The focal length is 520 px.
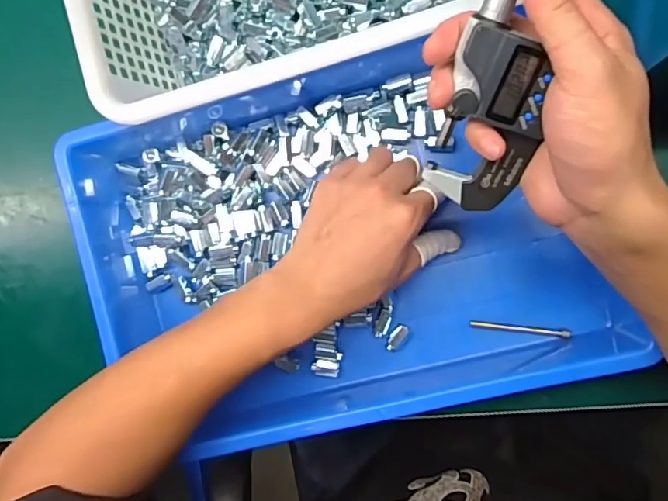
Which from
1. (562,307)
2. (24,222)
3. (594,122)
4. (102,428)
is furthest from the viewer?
(24,222)

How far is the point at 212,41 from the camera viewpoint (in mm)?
390

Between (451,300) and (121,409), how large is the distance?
0.763 ft

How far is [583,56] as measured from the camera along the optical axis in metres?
0.207

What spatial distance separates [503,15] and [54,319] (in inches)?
16.91

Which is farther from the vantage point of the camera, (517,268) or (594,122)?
(517,268)

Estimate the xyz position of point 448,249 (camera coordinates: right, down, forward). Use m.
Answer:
(0.084, -0.001, 0.376)

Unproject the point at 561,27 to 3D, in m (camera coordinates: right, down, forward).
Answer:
(0.094, -0.092, 0.211)

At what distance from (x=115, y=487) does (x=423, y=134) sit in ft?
0.996

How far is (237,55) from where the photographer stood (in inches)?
15.52

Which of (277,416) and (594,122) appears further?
(277,416)

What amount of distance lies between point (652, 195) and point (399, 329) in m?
0.206

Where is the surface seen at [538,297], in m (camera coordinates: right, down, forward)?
(0.151, 0.035, 0.378)

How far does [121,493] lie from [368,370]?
0.182 metres

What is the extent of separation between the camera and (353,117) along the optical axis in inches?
15.36

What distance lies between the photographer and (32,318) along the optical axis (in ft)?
1.541

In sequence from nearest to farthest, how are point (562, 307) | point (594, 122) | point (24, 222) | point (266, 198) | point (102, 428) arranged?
point (594, 122)
point (102, 428)
point (562, 307)
point (266, 198)
point (24, 222)

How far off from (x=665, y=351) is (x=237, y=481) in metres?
0.467

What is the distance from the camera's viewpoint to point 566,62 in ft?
0.691

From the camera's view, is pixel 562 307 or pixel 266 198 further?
pixel 266 198

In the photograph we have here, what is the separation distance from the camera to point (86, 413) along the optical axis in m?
0.314

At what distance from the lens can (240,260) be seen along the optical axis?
16.04 inches

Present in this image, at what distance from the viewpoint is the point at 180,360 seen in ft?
1.050
